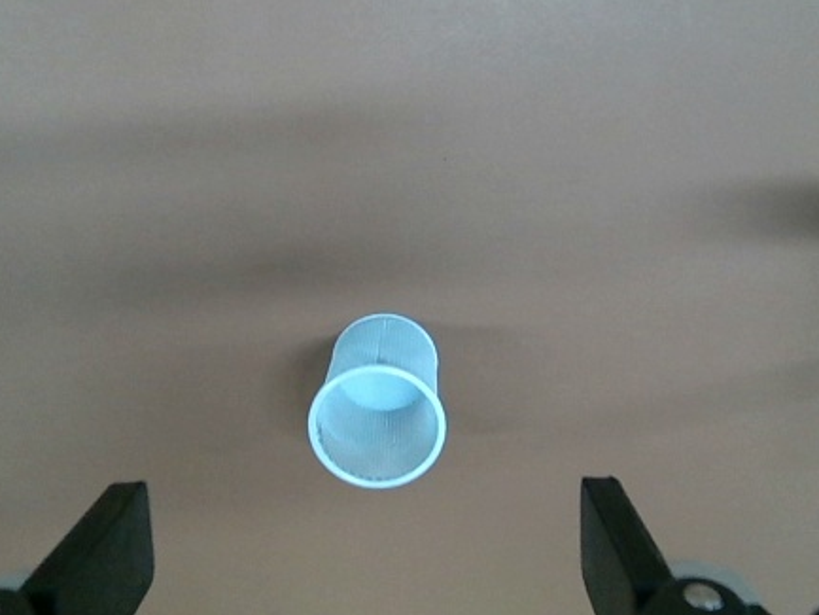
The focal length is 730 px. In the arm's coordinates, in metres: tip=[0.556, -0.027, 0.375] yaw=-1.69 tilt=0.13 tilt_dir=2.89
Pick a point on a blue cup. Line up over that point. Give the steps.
Blue cup: at (375, 426)
Where the gripper would land: (402, 182)
Error right in the picture ≈ -0.023 m
Error up in the picture ≈ -0.180 m
Picture right, in the arm's axes = (cos(yaw), sin(yaw)) = (cos(-1.69), sin(-1.69)) = (-0.119, -0.993)
Picture up, in the arm's axes = (-sin(yaw), cos(yaw)) = (0.993, -0.119)
Move = error right × picture right + error up × picture up = -0.023 × (-0.119, -0.993) + (-0.180) × (0.993, -0.119) = (-0.176, 0.044) m
New position = tip + move = (0.556, -0.027) + (-0.176, 0.044) = (0.380, 0.017) m
Distance to move = √((-0.176)² + 0.044²) = 0.181 m
Already lined up (within 0.02 m)? 0.181 ≥ 0.02, so no
